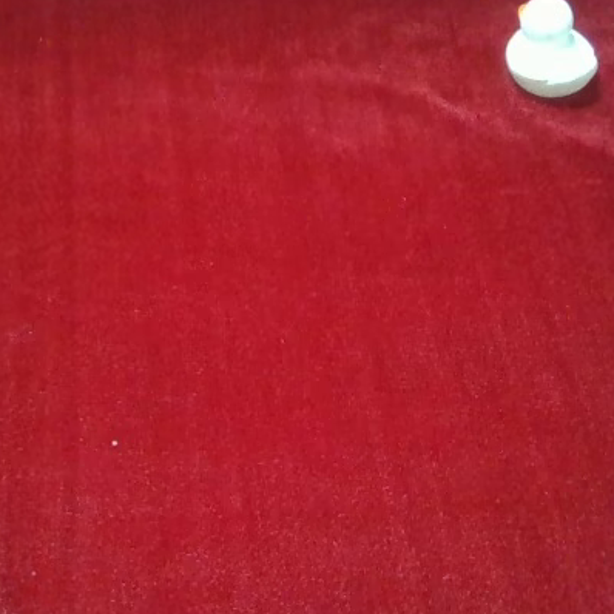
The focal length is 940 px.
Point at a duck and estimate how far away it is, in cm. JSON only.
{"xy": [551, 59], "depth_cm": 52.0}
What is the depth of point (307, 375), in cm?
42.9
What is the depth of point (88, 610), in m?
0.375
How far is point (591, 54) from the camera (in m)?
0.521
